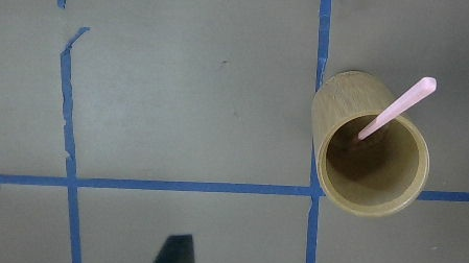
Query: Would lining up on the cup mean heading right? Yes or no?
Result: Yes.
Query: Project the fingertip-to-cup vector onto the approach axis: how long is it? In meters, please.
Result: 0.24 meters.
